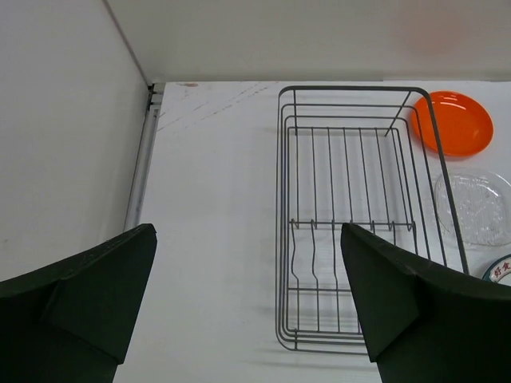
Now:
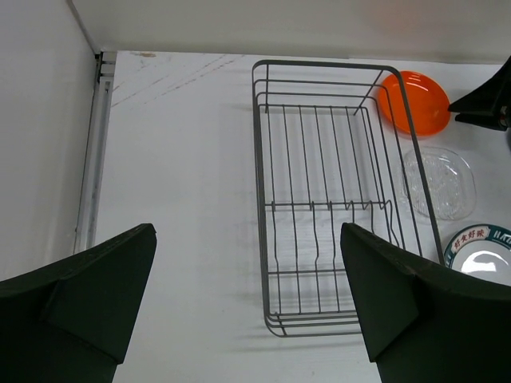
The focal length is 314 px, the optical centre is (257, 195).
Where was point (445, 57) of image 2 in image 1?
[489, 75]
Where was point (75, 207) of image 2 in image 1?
[121, 218]
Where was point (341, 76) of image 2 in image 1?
[372, 98]
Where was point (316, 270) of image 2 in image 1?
[337, 289]
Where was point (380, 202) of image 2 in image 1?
[408, 223]
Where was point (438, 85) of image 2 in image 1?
[479, 104]
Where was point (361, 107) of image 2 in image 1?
[391, 128]
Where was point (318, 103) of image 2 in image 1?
[347, 125]
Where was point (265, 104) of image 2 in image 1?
[294, 126]
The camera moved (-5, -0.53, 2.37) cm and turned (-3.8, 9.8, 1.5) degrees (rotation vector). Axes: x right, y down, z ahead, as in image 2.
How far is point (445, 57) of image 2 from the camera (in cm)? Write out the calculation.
In image 1: (489, 75)
Lens distortion: small
Corrected for the turn = (489, 75) rotated by (3.8, -9.8, -1.5) degrees = (416, 59)
Disparity in x = 416 - 445 = -29 px
Pixels from centre = 416 - 257 = 159 px
Depth = (focal length * move right - pixels from centre * move ahead) / disparity = (314 * (-5) - 159 * 2.37) / (-29) = (-1570 - 376.83) / (-29) = -1946.83 / (-29) = 67.1 cm
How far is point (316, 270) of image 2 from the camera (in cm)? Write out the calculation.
In image 1: (337, 289)
Lens distortion: small
Corrected for the turn = (337, 289) rotated by (3.8, -9.8, -1.5) degrees = (283, 263)
Disparity in x = 283 - 316 = -33 px
Pixels from centre = 283 - 257 = 26 px
Depth = (focal length * move right - pixels from centre * move ahead) / disparity = (314 * (-5) - 26 * 2.37) / (-33) = (-1570 - 61.62) / (-33) = -1631.62 / (-33) = 49.4 cm
